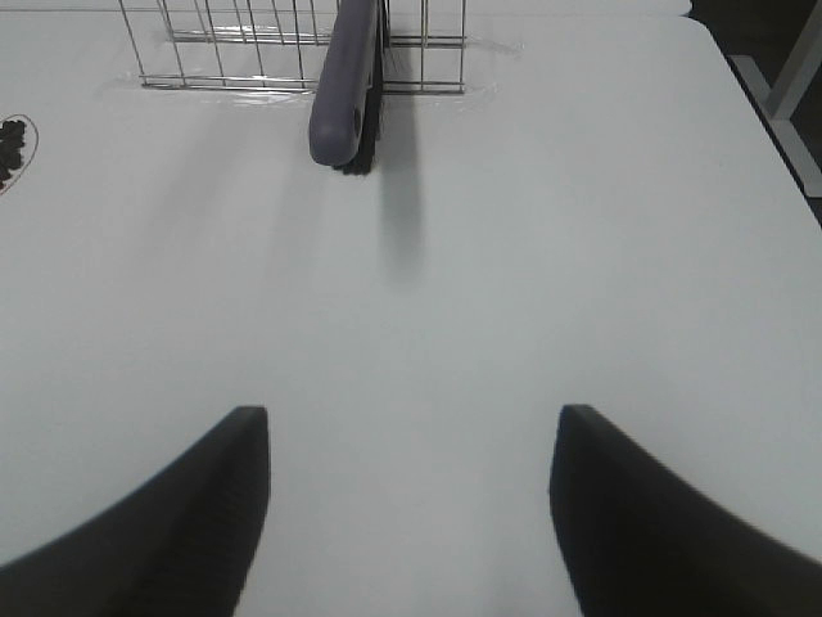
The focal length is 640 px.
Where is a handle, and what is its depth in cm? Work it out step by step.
Location: (335, 127)
Edges: (320, 77), (367, 85)
Size in pixels = sqrt((367 - 320)^2 + (85 - 77)^2) = 48 px
Real size ≈ 2.8 cm
Depth = focal length * real size / size in pixels = 640 * 2.8 / 48 = 37.3 cm
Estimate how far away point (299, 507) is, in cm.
35.9
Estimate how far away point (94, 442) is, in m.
0.380
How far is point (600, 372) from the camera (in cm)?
41.3
